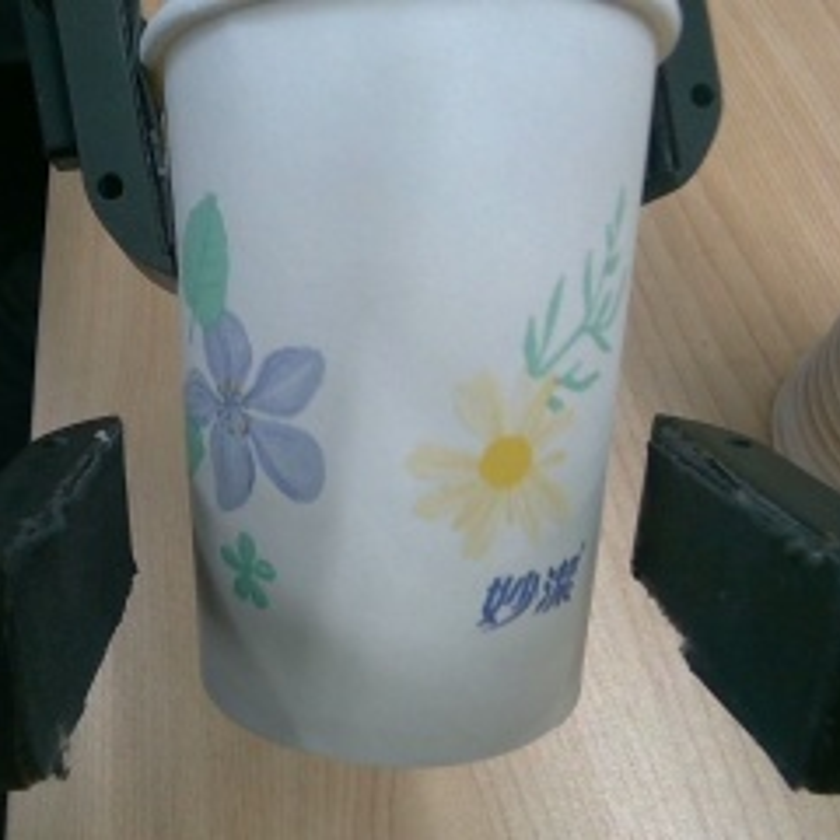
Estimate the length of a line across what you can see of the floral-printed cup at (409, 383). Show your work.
Real span: about 5.2 cm
Endpoints: (187, 383), (614, 383)
Span in the image = 614 - 187 = 427 px
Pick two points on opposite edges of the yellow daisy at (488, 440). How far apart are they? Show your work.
Real span: about 2.0 cm
Endpoints: (488, 376), (488, 547)
Span in the image = 547 - 376 = 171 px
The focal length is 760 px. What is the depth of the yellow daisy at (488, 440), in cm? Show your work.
Distance = focal length * real span / span in the image = 760 * 2.0 / 171 = 8.9 cm
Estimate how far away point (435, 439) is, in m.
0.083
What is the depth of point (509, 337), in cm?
8.2
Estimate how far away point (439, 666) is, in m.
0.092
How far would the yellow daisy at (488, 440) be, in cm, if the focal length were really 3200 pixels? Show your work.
Distance = focal length * real span / span in the image = 3200 * 2.0 / 171 = 37.4 cm
